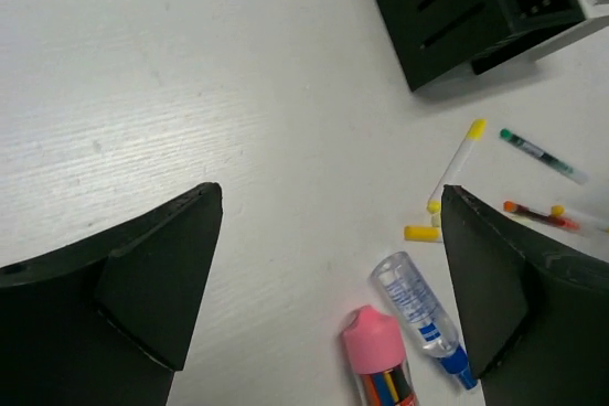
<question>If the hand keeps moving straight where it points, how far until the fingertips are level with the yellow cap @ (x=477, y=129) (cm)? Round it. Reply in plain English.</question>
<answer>Close to 22 centimetres.</answer>
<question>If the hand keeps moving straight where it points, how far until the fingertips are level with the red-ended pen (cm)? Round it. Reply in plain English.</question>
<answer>Close to 16 centimetres.</answer>
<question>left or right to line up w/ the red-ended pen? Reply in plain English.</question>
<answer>Right, judging by the image.</answer>
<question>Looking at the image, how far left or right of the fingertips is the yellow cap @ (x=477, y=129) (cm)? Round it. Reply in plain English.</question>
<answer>Around 14 centimetres to the right.</answer>
